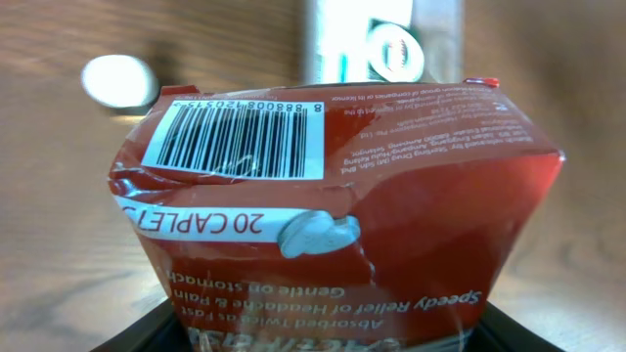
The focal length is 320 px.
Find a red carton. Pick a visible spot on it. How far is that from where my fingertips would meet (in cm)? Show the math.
Where the fingertips would meet: at (312, 288), depth ≈ 9.5 cm
Red carton: at (327, 201), depth ≈ 5.2 cm
Ahead = object depth − fingertip depth = 5.2 − 9.5 = -4.3 cm
Right of the fingertips ≈ 0.3 cm
Down from the fingertips ≈ -3.0 cm
Total distance = √(ahead² + right² + down²) = √((-4.3)² + 0.3² + (-3.0)²) = 5.3 cm
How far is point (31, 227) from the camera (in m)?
0.279
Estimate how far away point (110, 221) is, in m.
0.295
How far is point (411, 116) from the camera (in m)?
0.062
